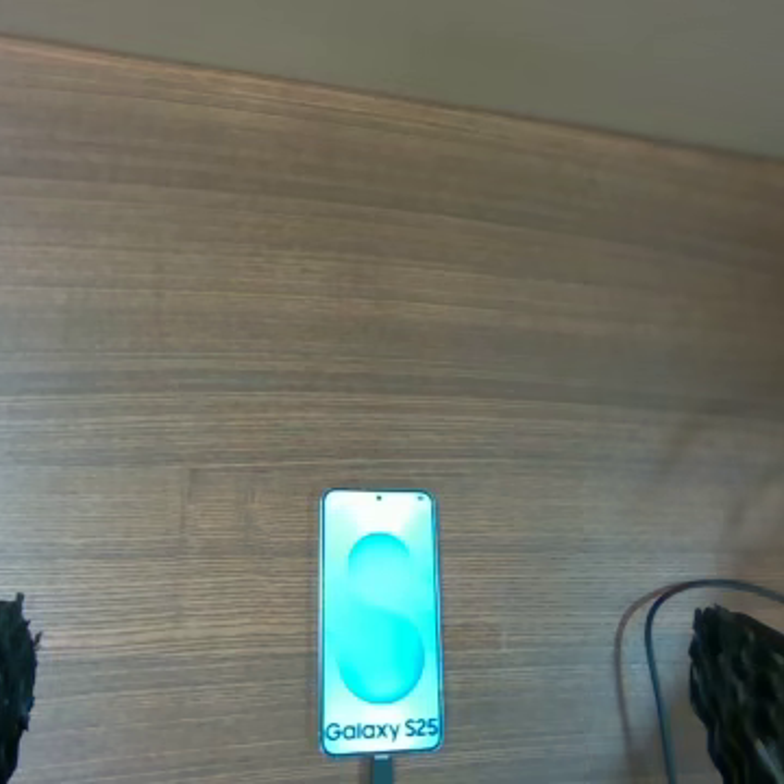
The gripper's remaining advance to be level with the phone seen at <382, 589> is 24.9 cm.
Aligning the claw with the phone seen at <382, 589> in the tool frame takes 0.4 cm to the right and 21.1 cm down.
